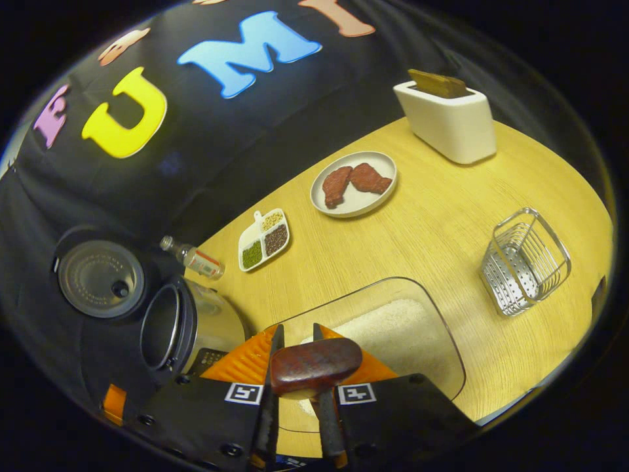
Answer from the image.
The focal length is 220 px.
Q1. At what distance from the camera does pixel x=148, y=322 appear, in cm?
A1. 29.3 centimetres.

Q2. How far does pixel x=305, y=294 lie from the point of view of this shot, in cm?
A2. I'd estimate 35.0 centimetres.

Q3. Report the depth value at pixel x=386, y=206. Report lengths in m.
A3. Pixel x=386, y=206 sits about 0.361 metres away.

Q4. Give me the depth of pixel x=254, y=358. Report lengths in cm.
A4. 9.0 centimetres or so.

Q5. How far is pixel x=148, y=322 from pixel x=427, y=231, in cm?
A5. Estimated: 55.1 centimetres.

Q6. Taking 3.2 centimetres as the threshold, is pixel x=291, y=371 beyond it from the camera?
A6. Yes.

